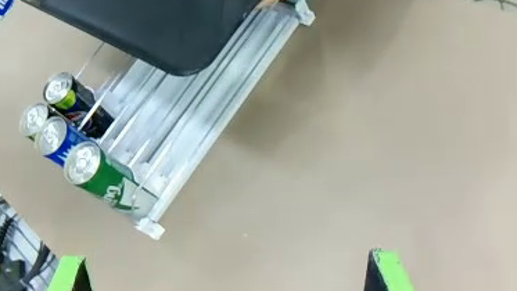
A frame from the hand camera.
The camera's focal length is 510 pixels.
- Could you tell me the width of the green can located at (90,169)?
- 44 mm
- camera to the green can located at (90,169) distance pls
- 545 mm
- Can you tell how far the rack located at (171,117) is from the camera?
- 715 mm
